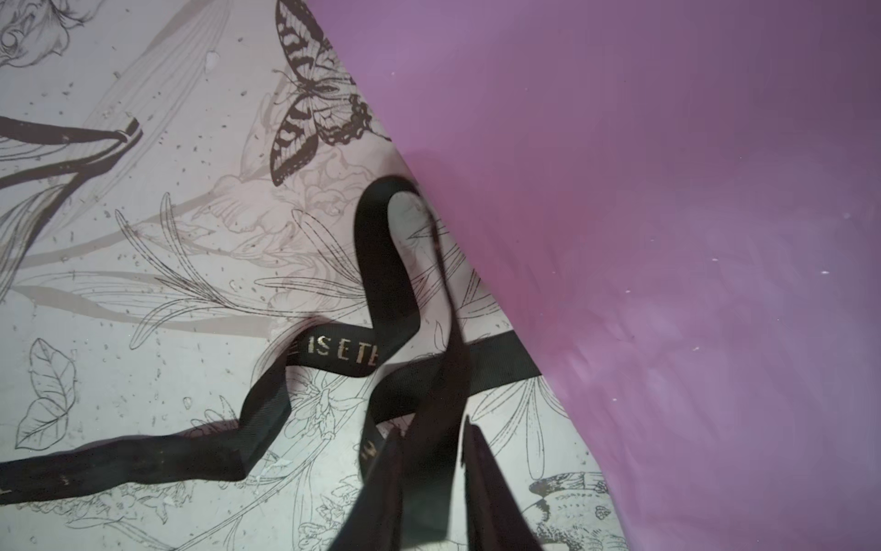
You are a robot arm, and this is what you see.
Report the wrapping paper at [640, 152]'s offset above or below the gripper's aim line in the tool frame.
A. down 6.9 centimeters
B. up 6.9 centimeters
B
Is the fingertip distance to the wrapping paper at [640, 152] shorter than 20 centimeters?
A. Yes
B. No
A
